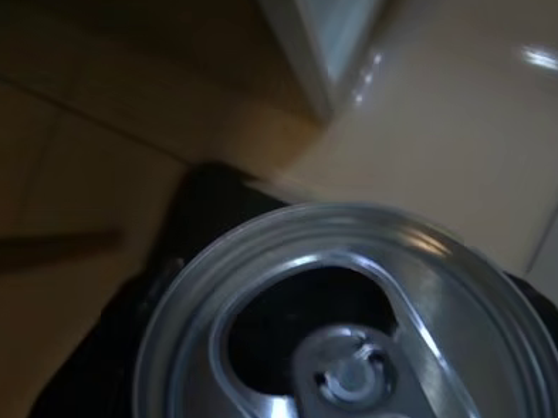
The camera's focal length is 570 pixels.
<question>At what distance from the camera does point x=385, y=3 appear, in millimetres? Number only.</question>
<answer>637</answer>
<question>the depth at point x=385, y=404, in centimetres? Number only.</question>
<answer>6.6</answer>
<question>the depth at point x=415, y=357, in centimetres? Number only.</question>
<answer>7.2</answer>
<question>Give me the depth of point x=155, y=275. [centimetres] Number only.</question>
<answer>8.3</answer>
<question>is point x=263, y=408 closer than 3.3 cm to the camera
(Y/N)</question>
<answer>N.</answer>
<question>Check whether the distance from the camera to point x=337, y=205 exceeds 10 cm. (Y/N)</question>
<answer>N.</answer>
